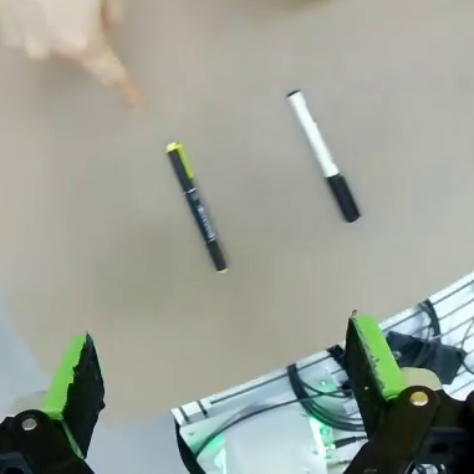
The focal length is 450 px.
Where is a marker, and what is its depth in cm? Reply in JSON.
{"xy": [335, 179], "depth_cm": 41.6}
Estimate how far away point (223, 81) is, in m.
0.42
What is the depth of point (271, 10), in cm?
40.3
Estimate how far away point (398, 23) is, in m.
0.40
